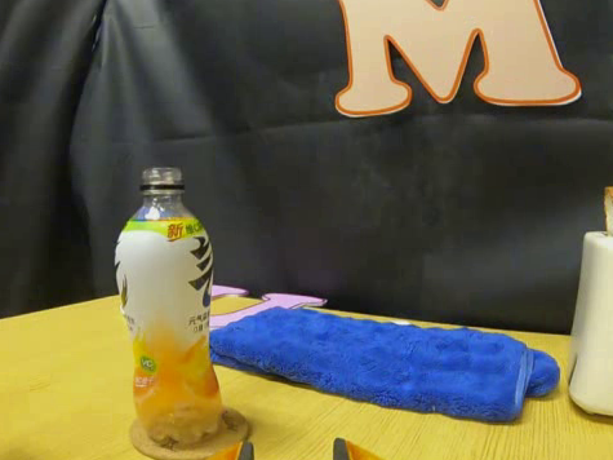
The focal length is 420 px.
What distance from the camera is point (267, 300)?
2.632 ft

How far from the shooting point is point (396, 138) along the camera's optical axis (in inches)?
26.10

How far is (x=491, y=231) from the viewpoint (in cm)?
60.2

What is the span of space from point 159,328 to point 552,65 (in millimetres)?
644

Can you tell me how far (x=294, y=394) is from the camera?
1.237 feet

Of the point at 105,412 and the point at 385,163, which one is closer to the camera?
the point at 105,412

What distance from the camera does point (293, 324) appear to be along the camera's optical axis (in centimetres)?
50.3

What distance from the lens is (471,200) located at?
24.07 inches

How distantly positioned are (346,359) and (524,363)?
7.33 inches

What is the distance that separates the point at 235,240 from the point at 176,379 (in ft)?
2.102

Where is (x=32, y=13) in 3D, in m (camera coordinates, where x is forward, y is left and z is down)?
(0.837, 0.766, -0.729)

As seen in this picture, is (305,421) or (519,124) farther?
(519,124)

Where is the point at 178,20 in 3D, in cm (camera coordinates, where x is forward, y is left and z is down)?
(90.9, 32.3, -62.4)

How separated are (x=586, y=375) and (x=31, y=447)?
1.571 ft

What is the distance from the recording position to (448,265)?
2.117 ft

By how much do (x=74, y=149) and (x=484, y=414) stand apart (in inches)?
45.22

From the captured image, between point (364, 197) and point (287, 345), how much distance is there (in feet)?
1.197

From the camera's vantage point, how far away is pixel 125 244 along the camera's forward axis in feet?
0.779

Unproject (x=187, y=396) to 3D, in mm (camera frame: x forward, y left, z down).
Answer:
(254, 82, 128)

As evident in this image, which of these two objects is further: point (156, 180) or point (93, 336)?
point (93, 336)

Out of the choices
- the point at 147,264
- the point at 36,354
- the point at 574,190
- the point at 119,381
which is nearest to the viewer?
the point at 147,264

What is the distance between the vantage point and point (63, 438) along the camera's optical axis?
0.253 metres

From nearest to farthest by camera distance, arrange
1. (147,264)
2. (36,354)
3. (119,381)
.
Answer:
(147,264) → (119,381) → (36,354)
